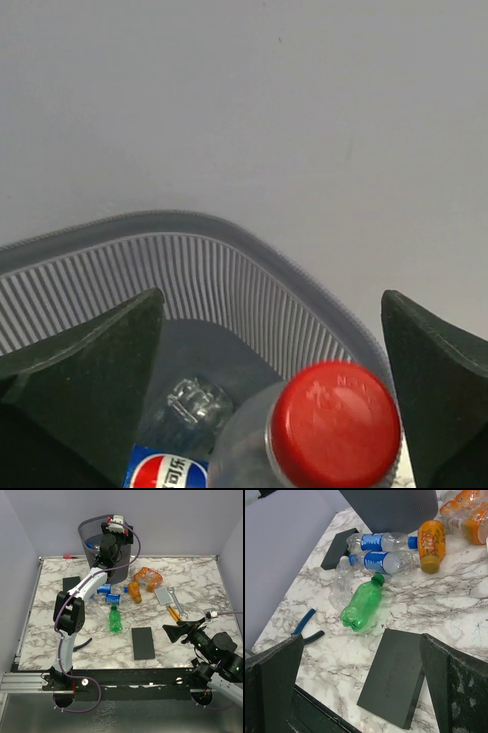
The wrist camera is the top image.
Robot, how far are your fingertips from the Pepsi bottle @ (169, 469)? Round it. About 8 in
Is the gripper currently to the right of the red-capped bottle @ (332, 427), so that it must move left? No
